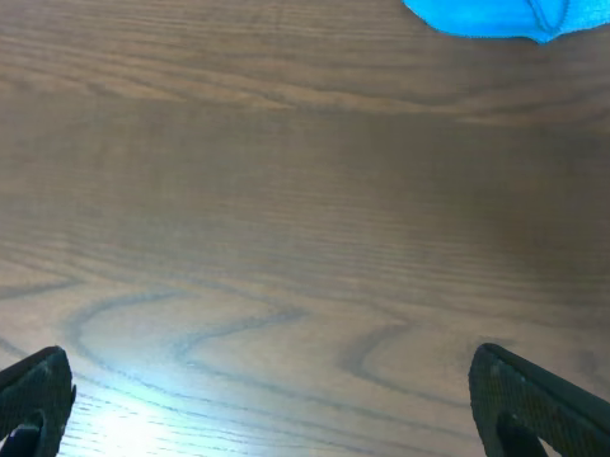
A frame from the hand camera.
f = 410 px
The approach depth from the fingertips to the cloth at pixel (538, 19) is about 0.320 meters.
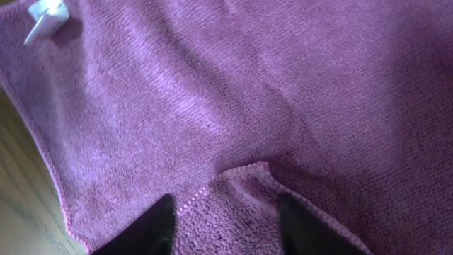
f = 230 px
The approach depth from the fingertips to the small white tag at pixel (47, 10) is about 0.084 meters.
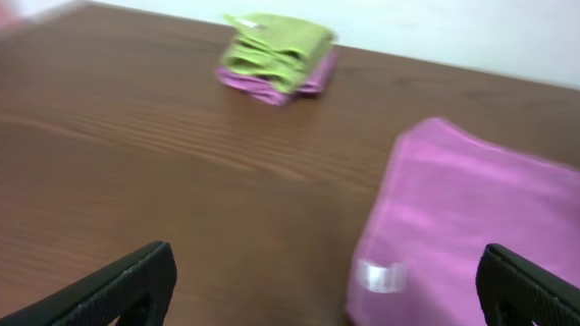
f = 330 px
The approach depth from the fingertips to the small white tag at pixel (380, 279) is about 0.115 meters.
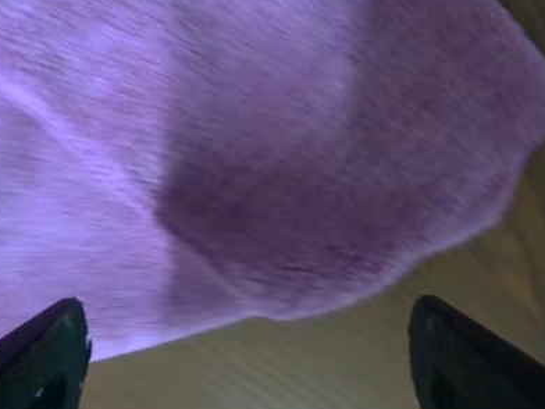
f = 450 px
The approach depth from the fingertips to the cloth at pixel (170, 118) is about 0.061 meters.
